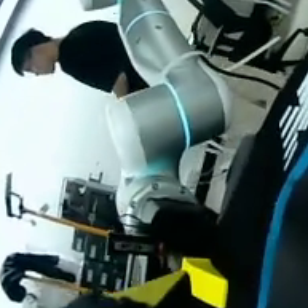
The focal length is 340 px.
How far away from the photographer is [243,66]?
2290mm

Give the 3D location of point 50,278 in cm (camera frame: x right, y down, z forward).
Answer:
(-97.6, 101.8, 270.2)

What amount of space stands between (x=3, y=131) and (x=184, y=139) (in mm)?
3255

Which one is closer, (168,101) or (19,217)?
(168,101)

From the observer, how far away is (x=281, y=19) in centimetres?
286.3

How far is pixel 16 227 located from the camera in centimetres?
332.1

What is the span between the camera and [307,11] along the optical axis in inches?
94.18

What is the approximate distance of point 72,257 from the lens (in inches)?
115.48

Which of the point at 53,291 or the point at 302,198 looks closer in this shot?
the point at 302,198

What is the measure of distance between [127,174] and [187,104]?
0.13 m

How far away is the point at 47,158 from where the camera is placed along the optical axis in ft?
10.80

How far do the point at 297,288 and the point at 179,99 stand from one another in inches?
15.05

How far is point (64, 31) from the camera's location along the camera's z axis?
3.19 metres

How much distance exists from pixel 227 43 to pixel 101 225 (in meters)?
1.81

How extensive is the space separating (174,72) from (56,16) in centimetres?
316.8

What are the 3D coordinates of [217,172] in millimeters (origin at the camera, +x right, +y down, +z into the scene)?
(641, 191, 3337)

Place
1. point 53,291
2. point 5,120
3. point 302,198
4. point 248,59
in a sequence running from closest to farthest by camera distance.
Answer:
1. point 302,198
2. point 248,59
3. point 53,291
4. point 5,120

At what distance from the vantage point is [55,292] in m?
2.95

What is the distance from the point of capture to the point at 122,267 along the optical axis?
298.8 cm

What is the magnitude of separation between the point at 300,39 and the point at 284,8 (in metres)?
0.59

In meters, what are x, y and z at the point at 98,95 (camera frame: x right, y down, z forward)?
(-0.574, -0.561, 3.271)

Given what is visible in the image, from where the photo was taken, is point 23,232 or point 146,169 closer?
point 146,169

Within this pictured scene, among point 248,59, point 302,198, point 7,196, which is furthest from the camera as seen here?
point 7,196
